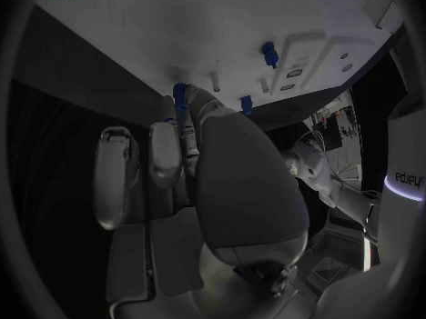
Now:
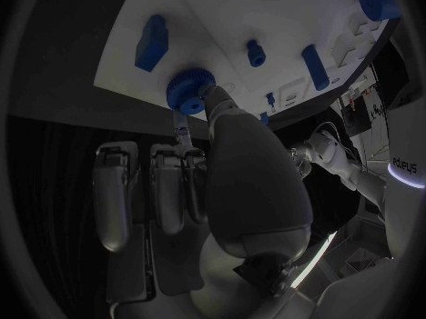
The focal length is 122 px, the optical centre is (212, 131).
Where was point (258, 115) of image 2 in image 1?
[237, 100]
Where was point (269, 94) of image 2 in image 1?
[269, 46]
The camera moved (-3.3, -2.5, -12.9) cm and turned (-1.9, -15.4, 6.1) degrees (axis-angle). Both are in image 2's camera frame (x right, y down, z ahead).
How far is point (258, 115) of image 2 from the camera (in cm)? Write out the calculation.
In image 1: (237, 100)
Lens distortion: too large to triangulate
Depth by eye ~ 32.4 cm
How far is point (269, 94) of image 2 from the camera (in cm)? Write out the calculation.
In image 1: (269, 46)
Lens distortion: too large to triangulate
Depth by eye ~ 21.3 cm
